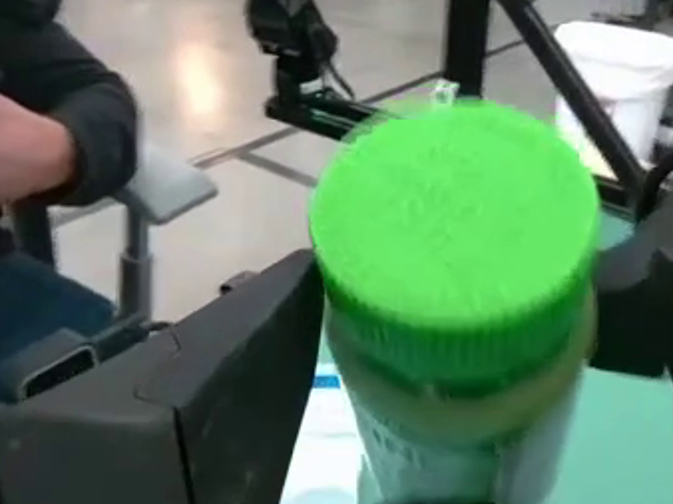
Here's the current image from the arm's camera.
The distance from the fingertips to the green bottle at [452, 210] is 0.020m.
